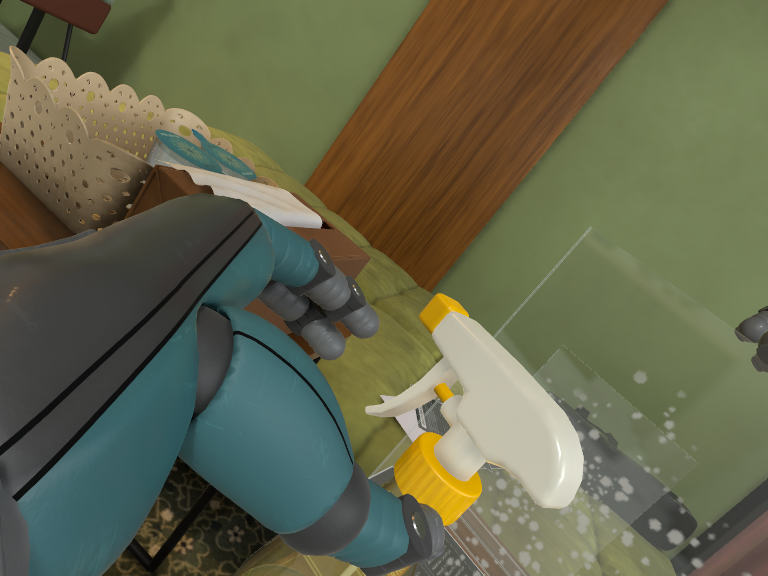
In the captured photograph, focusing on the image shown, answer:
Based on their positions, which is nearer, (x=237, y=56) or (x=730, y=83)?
(x=730, y=83)

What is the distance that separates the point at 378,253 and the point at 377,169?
35.5 cm

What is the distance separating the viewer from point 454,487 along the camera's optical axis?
189 millimetres

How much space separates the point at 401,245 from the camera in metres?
1.841

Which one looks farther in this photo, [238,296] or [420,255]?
[420,255]

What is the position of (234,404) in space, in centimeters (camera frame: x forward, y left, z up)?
(8.5, 2.6, -2.0)

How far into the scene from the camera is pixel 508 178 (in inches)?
67.23

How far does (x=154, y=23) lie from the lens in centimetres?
209.8

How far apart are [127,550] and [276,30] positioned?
1842 millimetres

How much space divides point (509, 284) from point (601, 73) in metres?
0.743

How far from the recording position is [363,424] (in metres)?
0.733

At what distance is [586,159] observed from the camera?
1646 millimetres

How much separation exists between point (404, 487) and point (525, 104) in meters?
1.698

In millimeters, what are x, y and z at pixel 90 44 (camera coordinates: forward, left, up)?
(2206, 1309, 1086)

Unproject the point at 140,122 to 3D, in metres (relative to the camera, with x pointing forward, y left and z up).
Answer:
(0.555, 0.273, 0.186)

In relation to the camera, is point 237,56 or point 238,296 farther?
point 237,56

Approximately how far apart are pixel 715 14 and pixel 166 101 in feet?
6.665

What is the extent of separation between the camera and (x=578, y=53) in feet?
5.283

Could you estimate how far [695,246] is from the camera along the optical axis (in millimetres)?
1573

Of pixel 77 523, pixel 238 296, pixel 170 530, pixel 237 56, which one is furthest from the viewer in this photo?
pixel 237 56

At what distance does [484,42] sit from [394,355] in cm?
123.3

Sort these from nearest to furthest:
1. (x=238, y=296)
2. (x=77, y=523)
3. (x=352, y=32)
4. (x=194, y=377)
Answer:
(x=77, y=523) → (x=194, y=377) → (x=238, y=296) → (x=352, y=32)

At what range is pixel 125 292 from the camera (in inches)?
2.81
